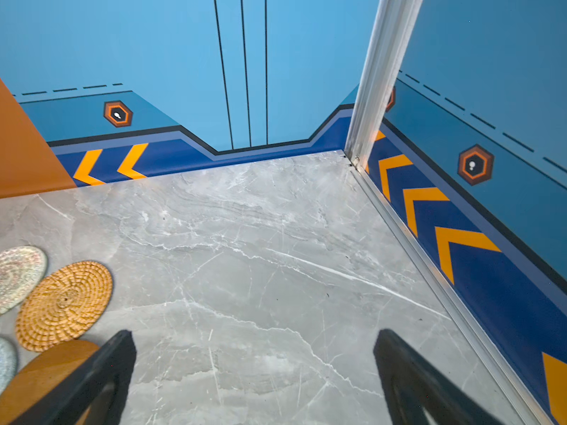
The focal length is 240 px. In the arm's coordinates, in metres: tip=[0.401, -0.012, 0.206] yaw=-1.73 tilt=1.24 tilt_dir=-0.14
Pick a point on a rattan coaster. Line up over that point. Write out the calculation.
Rattan coaster: at (66, 303)
Where the gripper would land: (265, 407)
Gap right in the picture ≈ -0.246 m
Gap up in the picture ≈ 0.099 m
Picture right, in the arm's axes = (cos(yaw), sin(yaw)) = (cos(-1.73), sin(-1.73)) = (-0.159, -0.987)
Picture up, in the arm's axes = (-sin(yaw), cos(yaw)) = (0.987, -0.159)
Move = gap right * picture right + gap up * picture up = -0.246 * (-0.159, -0.987) + 0.099 * (0.987, -0.159) = (0.137, 0.227) m
Goal = tip + move = (0.401, -0.012) + (0.137, 0.227) = (0.538, 0.215) m
Length of the move = sqrt(0.137^2 + 0.227^2) = 0.265 m
Lined up before moving (within 0.02 m)? 0.265 >= 0.02, so no
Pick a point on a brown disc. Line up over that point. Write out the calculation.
Brown disc: at (38, 378)
Where the gripper would land: (265, 407)
Gap right in the picture ≈ -0.232 m
Gap up in the picture ≈ 0.025 m
Picture right, in the arm's axes = (cos(yaw), sin(yaw)) = (cos(-1.73), sin(-1.73)) = (-0.159, -0.987)
Picture up, in the arm's axes = (-sin(yaw), cos(yaw)) = (0.987, -0.159)
Move = gap right * picture right + gap up * picture up = -0.232 * (-0.159, -0.987) + 0.025 * (0.987, -0.159) = (0.062, 0.225) m
Goal = tip + move = (0.401, -0.012) + (0.062, 0.225) = (0.463, 0.213) m
Length of the move = sqrt(0.062^2 + 0.225^2) = 0.233 m
Lined up before moving (within 0.02 m)? 0.233 >= 0.02, so no
